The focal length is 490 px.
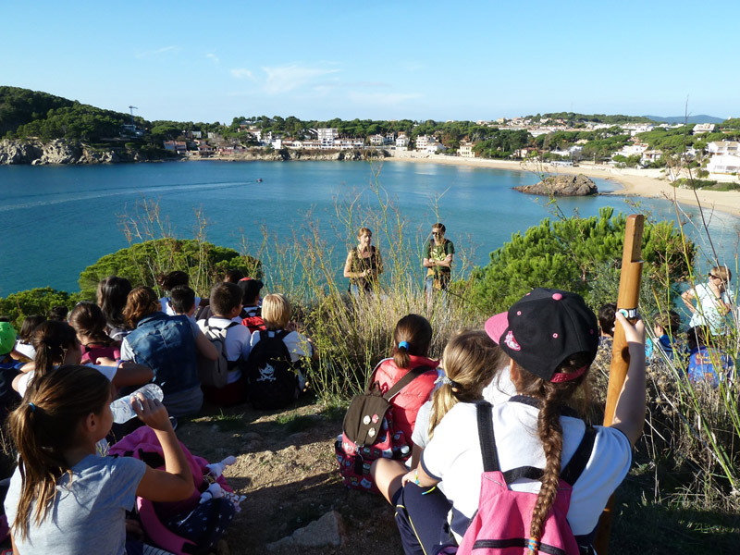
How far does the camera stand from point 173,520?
5.82 ft

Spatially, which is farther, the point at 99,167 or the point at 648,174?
the point at 99,167

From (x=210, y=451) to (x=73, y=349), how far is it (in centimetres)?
92

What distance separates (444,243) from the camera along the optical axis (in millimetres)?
4766

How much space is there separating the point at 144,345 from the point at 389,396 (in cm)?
155

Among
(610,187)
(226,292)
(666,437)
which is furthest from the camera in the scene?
(610,187)

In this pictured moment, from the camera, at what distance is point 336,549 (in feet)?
6.44

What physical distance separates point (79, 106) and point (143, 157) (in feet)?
53.9

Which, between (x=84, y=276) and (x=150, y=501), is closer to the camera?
(x=150, y=501)

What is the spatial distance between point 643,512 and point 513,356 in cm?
137

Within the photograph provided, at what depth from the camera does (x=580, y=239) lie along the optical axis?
19.3 feet

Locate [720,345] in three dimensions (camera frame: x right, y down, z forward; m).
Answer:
(1.73, 0.34, 2.44)

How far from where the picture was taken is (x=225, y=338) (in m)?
3.33

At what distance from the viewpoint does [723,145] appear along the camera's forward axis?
19.0 feet

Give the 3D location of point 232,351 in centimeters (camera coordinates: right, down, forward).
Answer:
(-93, 50, 334)

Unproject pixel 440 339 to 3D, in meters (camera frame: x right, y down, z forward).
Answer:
(0.52, 0.45, 3.61)

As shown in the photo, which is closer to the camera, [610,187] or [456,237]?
[456,237]

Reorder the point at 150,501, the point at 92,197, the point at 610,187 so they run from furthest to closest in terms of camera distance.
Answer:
the point at 610,187, the point at 92,197, the point at 150,501

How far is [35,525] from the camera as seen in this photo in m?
1.35

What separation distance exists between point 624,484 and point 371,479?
3.86 ft

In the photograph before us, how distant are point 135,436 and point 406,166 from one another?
71.1 m

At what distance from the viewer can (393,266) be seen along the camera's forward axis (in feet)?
12.8

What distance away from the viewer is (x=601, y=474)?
45.4 inches
